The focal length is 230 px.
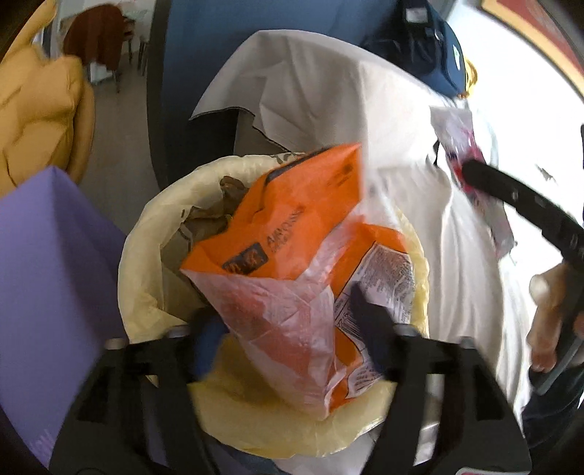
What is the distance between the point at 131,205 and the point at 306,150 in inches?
31.83

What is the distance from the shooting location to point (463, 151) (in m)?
0.094

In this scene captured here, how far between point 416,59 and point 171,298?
0.662 metres

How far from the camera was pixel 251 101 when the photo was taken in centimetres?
35.3

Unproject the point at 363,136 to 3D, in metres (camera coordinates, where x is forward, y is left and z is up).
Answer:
(0.242, -0.088, 0.116)

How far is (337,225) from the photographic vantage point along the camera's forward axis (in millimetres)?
136

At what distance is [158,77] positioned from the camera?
32.1 centimetres

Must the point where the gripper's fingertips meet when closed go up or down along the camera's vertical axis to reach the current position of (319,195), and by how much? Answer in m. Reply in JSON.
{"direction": "up", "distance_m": 0.057}

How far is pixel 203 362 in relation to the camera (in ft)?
0.226

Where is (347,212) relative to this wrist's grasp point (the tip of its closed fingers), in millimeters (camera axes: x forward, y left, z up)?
(11, -37, 48)

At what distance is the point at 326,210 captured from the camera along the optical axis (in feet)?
0.437

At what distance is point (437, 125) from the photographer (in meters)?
0.092

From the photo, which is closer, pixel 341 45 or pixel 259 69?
pixel 341 45

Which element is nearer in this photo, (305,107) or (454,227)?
(305,107)

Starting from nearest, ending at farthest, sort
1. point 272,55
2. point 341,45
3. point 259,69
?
point 341,45, point 272,55, point 259,69

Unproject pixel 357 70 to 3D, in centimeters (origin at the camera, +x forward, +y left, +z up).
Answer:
(20.1, -7.8, 18.8)

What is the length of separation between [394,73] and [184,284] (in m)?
0.370

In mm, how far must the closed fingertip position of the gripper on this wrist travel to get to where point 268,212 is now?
54

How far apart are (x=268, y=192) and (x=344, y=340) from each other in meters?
0.081

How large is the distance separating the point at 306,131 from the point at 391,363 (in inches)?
11.34

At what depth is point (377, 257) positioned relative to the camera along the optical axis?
127 millimetres

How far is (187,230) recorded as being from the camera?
16.6cm

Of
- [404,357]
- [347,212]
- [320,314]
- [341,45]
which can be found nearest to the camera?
[404,357]

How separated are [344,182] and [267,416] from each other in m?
0.146

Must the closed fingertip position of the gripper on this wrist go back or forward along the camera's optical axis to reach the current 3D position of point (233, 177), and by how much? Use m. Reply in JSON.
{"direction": "forward", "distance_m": 0.056}

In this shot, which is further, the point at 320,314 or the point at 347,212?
the point at 347,212

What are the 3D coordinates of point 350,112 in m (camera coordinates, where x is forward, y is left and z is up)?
(0.229, -0.071, 0.142)
